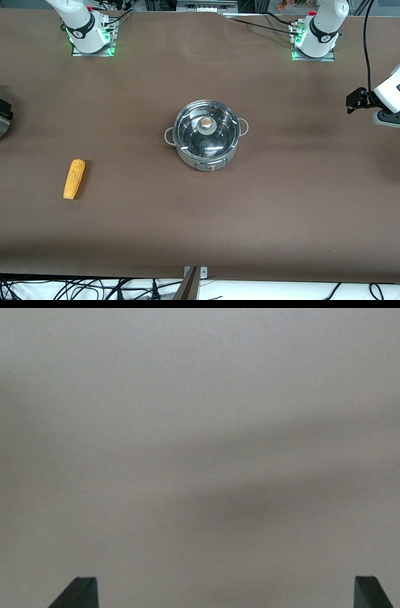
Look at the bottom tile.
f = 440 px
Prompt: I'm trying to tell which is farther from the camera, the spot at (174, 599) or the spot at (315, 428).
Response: spot at (174, 599)

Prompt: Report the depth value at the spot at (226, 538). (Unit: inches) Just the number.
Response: 22.3

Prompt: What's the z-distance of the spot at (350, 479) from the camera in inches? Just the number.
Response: 20.5

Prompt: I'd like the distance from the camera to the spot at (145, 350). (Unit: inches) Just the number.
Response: 20.1

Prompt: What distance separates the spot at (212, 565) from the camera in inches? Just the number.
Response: 22.9

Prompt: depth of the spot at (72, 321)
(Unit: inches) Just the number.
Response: 20.2

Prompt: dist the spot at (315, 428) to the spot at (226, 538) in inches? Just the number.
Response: 7.1

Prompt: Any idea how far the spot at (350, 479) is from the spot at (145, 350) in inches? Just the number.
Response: 11.5

